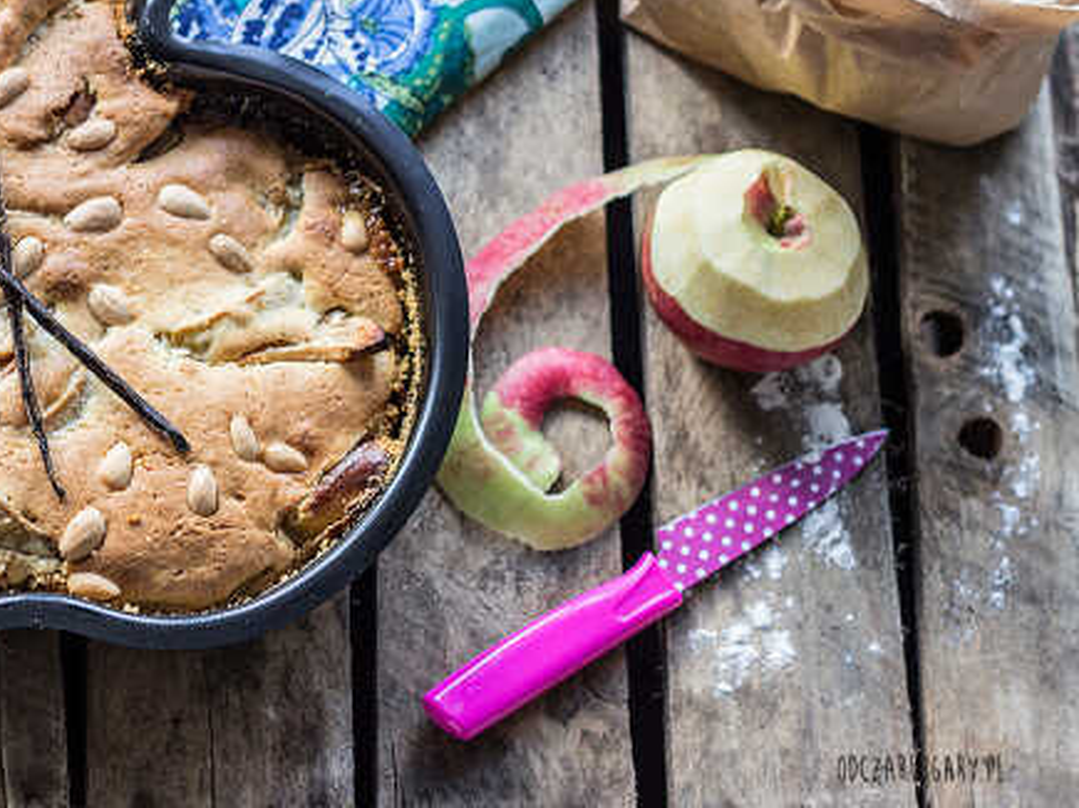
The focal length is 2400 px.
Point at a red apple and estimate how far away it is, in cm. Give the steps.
Pixel: (755, 261)
Edge pixels: (656, 204), (854, 323)
Apparent size = √((854 - 656)² + (323 - 204)²) = 231 px
Actual size ≈ 8.1 cm
Distance from the camera = focal length × actual size / apparent size = 2400 × 8.1 / 231 = 84.2 cm
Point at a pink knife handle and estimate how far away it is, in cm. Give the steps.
Pixel: (551, 650)
Edge pixels: (435, 720), (668, 578)
Apparent size = √((668 - 435)² + (720 - 578)²) = 273 px
Actual size ≈ 9.5 cm
Distance from the camera = focal length × actual size / apparent size = 2400 × 9.5 / 273 = 83.5 cm
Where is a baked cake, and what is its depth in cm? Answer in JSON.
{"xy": [110, 246], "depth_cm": 77.1}
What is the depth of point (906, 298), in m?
0.888
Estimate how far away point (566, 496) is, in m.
0.852
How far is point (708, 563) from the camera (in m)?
0.856
